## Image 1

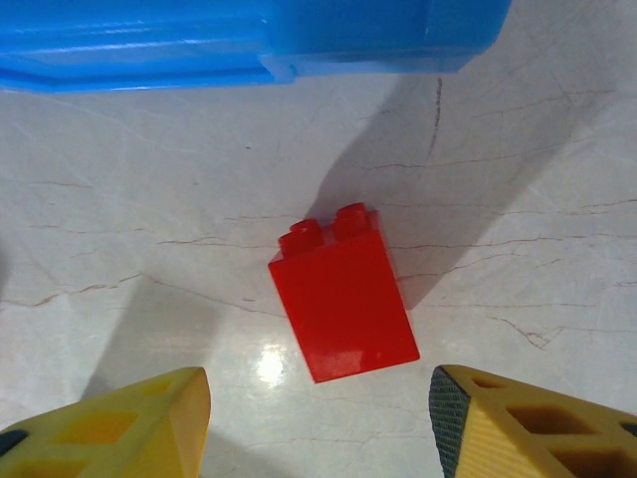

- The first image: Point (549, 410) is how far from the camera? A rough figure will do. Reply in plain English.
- Point (549, 410) sits about 7 cm away.
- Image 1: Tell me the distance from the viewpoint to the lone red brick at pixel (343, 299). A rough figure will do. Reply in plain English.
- Maybe 11 cm.
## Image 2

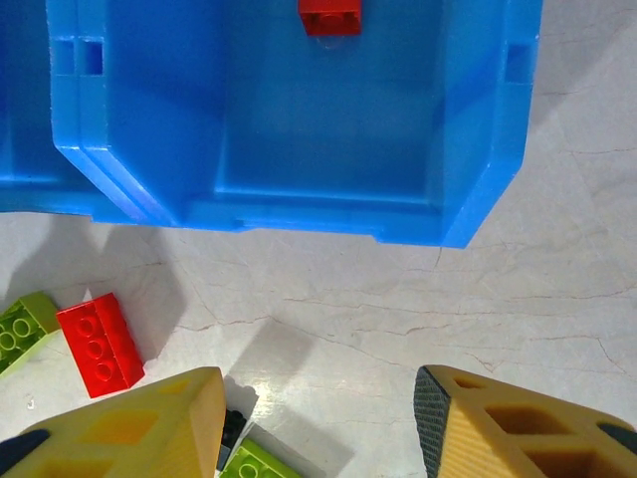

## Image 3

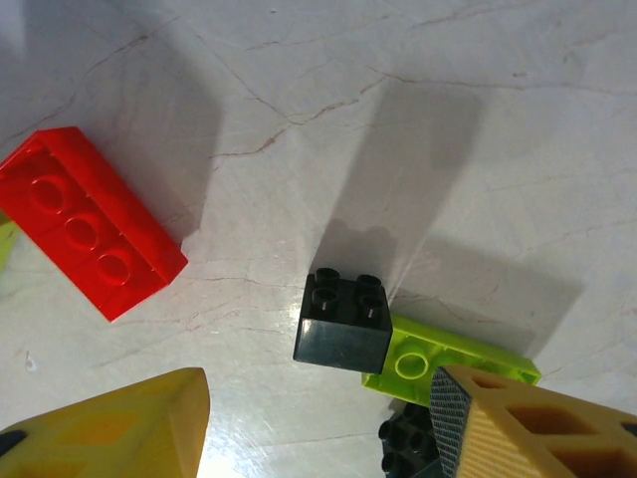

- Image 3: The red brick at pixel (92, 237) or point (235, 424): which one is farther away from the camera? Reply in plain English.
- Point (235, 424) is the more distant one.
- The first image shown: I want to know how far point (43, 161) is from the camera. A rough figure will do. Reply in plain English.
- Roughly 14 cm.
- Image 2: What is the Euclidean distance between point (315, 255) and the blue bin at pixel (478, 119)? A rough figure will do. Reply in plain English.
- Looks like 14 cm.
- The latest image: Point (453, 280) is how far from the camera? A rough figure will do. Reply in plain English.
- That's 16 cm.
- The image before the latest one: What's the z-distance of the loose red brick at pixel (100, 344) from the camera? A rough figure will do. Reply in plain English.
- Close to 26 cm.
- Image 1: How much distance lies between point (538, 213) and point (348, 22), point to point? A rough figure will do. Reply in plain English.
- It comes to 9 cm.
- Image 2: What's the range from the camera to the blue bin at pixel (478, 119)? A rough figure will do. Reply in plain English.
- Estimated at 14 cm.
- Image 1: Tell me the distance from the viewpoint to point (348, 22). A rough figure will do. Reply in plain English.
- I'd say 7 cm.
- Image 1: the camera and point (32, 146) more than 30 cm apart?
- Nope.
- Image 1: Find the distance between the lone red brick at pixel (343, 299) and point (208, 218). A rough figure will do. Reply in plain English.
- I'd say 6 cm.
